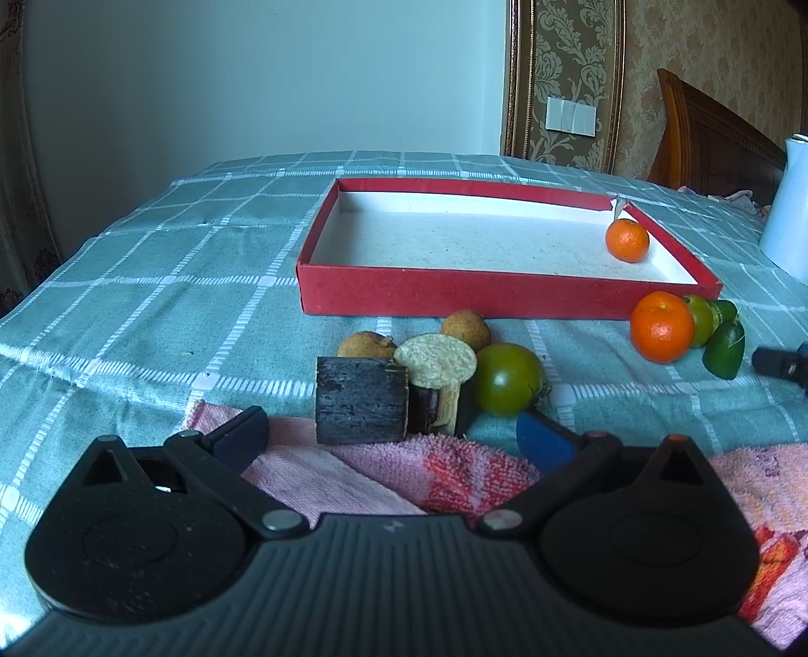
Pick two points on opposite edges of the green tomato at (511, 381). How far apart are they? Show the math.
Actual size ~ 3.1 cm
Endpoints: (511, 343), (511, 416)
Size in the image = 416 - 343 = 73 px
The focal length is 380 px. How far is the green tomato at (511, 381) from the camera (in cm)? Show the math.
Distance from the camera = focal length * actual size / size in the image = 380 * 3.1 / 73 = 16.1 cm
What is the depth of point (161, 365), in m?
0.186
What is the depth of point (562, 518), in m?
0.056
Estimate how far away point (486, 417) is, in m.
0.164
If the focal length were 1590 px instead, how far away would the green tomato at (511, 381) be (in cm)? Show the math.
Distance from the camera = focal length * actual size / size in the image = 1590 * 3.1 / 73 = 67.5 cm
